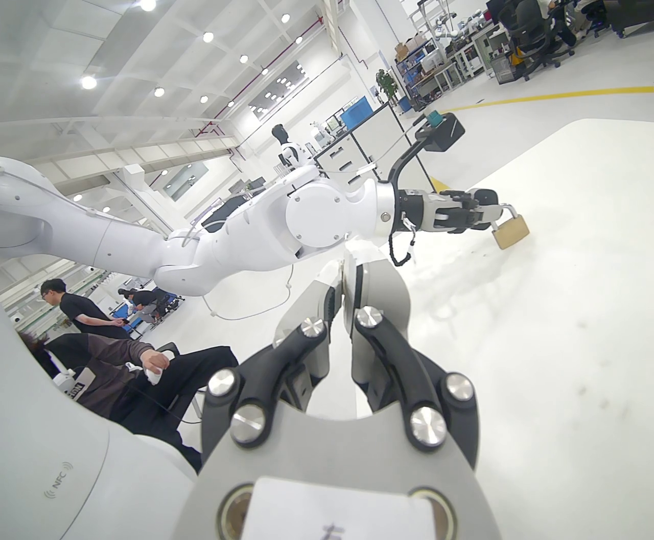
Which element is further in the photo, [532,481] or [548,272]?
[548,272]

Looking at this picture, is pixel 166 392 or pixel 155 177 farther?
pixel 155 177

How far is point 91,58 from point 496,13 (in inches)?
224.47

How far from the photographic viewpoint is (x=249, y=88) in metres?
5.990

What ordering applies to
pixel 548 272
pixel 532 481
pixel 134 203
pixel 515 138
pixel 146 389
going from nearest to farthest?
pixel 532 481 → pixel 548 272 → pixel 146 389 → pixel 515 138 → pixel 134 203

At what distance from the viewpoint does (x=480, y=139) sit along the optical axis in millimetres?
2536

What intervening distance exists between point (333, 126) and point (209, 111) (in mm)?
3396

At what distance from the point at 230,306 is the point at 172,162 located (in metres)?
4.392

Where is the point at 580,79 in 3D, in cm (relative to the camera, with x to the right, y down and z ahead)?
(241.6, -173.4, 210.4)

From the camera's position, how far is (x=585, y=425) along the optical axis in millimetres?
169

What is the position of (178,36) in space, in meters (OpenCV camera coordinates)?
(-2.541, -3.636, 3.634)

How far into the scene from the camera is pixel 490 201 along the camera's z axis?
319 mm

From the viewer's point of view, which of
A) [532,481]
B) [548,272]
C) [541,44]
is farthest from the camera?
[541,44]

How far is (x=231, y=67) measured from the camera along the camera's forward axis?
17.623 ft

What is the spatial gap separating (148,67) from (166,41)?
1.856ft

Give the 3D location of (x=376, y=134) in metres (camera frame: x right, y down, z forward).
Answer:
(0.371, -0.998, 1.960)

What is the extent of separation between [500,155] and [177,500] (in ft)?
8.821

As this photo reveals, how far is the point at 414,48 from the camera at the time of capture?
489.7 cm

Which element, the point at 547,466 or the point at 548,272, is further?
the point at 548,272

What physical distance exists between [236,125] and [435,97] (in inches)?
195.81

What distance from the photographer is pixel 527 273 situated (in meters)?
0.304

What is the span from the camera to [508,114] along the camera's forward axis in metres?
2.568

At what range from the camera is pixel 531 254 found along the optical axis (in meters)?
0.320
